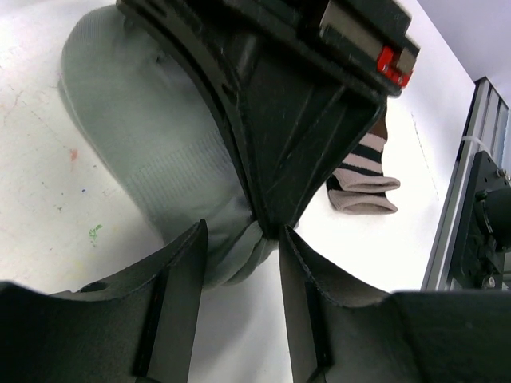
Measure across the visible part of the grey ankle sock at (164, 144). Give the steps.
Actual size ≈ 15.1 cm
Edge pixels: (77, 24), (254, 267)
Apparent size = √((254 − 77)² + (267 − 24)²) = 301 px
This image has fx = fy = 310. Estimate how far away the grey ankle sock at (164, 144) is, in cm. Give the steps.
Depth = focal length × actual size ÷ apparent size = 310 × 15.1 ÷ 301 = 15.6 cm
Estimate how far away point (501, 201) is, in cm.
32.0
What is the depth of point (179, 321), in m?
0.098
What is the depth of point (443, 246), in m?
0.301
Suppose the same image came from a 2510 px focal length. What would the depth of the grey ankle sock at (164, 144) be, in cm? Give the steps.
Depth = focal length × actual size ÷ apparent size = 2510 × 15.1 ÷ 301 = 125.9 cm
